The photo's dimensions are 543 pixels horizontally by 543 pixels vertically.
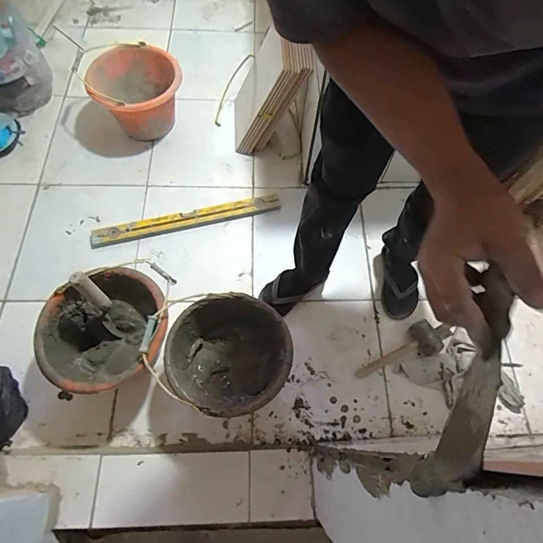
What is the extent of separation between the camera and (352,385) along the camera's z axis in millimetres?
1001

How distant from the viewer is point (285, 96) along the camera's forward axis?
3.608 feet

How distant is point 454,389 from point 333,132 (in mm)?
741

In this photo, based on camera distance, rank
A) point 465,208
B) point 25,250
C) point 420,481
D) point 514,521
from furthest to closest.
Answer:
point 25,250, point 465,208, point 420,481, point 514,521

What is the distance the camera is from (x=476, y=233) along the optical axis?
10.70 inches

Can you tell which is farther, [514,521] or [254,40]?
[254,40]

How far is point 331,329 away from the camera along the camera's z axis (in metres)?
1.069

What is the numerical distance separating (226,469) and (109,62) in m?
1.280

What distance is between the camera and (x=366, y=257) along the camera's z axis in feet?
3.875

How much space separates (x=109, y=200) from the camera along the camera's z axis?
1228 millimetres

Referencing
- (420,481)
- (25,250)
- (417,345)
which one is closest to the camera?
(420,481)

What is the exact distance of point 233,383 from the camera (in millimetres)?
952

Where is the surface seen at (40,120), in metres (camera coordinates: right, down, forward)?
(-0.846, -0.554, 1.375)

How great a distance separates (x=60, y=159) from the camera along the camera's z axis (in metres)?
1.286

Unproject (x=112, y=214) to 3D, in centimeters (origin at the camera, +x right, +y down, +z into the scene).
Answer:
(-51.0, -18.4, 120.1)

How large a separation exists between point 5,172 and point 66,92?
41.6 cm

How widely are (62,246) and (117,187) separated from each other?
260 mm

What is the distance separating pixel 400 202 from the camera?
1.243 meters

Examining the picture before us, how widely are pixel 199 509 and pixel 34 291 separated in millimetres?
764

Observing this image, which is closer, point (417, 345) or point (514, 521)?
point (514, 521)

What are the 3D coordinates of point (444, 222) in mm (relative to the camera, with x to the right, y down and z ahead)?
(133, -38, 287)

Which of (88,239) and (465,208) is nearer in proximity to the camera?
(465,208)

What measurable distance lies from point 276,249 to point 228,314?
258 mm
